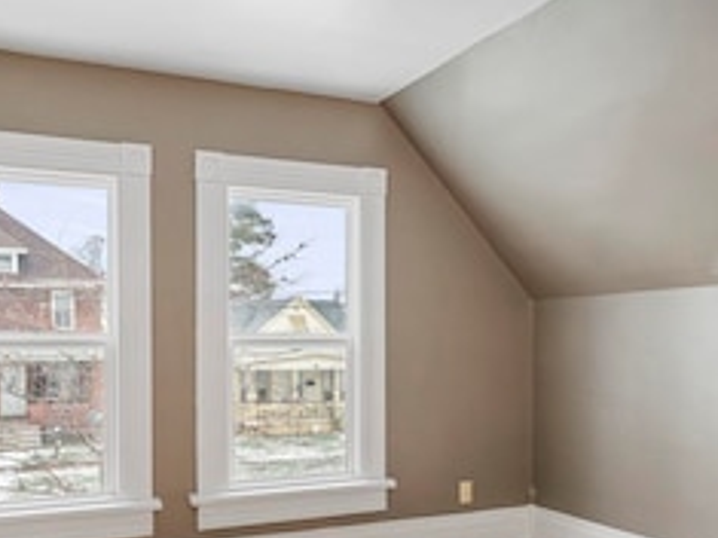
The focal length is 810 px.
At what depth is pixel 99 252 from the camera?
11.9 feet

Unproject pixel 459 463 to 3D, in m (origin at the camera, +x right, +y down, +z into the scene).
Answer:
(0.55, 1.08, 4.33)

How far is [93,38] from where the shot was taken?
11.0 feet

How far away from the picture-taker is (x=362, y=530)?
13.2 ft

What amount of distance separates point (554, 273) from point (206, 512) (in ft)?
7.08

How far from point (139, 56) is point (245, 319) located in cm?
127

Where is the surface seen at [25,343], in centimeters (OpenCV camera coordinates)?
(-145, 34, 346)

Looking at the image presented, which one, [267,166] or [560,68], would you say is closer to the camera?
[560,68]

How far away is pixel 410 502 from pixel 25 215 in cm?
235

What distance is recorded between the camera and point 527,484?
4510mm

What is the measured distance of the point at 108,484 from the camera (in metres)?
3.54

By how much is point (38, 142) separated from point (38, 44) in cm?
39

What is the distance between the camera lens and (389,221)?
424 centimetres

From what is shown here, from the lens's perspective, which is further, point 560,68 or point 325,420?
point 325,420

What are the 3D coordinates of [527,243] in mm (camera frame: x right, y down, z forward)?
(872, -110, 4250)

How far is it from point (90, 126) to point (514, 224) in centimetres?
210

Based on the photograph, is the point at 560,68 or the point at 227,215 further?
the point at 227,215

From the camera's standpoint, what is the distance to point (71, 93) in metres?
3.58

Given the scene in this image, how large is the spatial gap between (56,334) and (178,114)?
1.14 meters

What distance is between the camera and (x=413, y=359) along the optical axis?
14.0 feet

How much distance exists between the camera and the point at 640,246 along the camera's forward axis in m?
3.70
